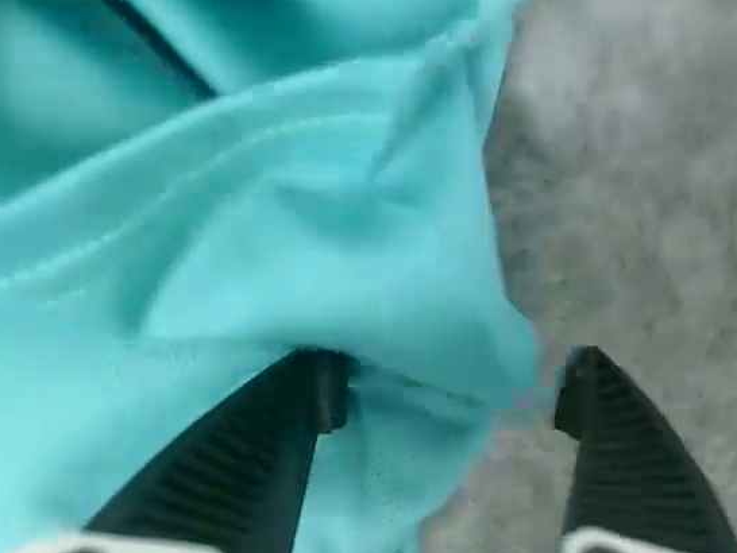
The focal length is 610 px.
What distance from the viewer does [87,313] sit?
125mm

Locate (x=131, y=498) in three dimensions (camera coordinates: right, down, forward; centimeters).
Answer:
(-3.2, 3.0, 8.5)

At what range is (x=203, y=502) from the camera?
0.283 feet

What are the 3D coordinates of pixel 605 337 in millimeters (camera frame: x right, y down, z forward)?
(54, 14, 137)

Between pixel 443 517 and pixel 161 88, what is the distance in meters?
0.12

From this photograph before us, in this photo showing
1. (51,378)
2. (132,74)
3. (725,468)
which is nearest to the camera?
(132,74)

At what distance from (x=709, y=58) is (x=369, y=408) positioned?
0.10 metres

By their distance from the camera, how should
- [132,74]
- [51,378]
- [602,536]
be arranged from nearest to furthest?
[602,536] < [132,74] < [51,378]

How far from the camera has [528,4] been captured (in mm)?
112

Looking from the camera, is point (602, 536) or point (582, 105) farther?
point (582, 105)

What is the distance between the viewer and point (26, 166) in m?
0.11

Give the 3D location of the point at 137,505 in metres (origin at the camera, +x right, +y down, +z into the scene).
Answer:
(-0.031, 0.031, 0.084)

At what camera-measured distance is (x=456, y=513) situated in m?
0.15

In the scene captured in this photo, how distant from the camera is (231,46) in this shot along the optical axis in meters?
0.11

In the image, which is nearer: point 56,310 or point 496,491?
point 56,310

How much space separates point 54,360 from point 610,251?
11.9cm

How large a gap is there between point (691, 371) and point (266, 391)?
0.10m

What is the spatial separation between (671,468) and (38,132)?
120 millimetres

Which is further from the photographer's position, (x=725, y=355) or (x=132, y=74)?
(x=725, y=355)

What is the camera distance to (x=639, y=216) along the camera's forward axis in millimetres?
127

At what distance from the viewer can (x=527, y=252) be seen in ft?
0.42

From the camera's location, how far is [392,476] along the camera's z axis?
5.42 inches

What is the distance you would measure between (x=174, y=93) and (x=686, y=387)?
129 millimetres
